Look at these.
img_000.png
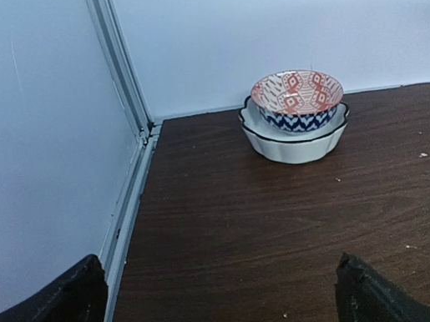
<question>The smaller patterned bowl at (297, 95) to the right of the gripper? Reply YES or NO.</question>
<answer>YES</answer>
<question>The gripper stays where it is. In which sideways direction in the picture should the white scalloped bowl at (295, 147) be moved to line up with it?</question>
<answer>left</answer>
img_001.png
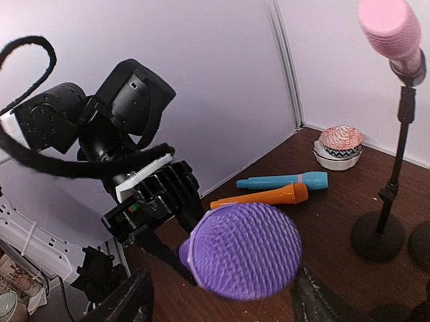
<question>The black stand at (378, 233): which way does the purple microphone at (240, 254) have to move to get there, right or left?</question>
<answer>right</answer>
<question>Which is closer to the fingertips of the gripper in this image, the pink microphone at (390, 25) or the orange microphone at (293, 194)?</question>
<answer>the pink microphone</answer>
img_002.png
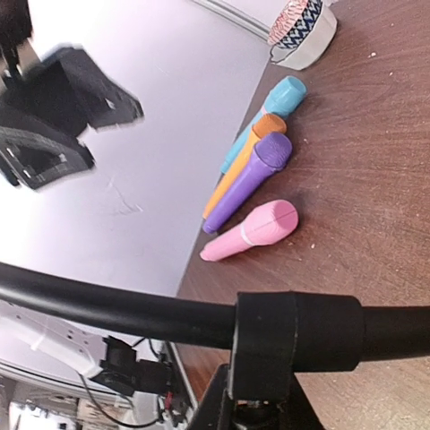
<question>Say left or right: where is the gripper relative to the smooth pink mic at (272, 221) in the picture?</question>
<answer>left</answer>
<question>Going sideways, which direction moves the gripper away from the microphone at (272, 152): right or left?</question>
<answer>left</answer>
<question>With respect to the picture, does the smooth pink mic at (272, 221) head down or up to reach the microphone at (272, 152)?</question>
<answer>up</answer>
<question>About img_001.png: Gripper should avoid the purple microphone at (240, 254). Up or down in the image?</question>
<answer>down</answer>
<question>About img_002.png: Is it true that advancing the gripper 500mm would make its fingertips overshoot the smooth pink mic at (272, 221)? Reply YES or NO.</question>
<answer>YES</answer>
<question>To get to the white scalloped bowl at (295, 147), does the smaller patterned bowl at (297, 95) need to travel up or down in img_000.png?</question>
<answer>down</answer>
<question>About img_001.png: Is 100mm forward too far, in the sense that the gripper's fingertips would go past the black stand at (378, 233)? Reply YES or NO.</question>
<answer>NO</answer>
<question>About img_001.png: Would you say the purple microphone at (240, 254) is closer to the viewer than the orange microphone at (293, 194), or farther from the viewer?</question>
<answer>closer</answer>
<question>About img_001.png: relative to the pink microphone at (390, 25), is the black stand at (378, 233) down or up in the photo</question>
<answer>down</answer>
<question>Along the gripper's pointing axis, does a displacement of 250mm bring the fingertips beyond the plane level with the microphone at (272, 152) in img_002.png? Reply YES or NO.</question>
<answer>NO</answer>
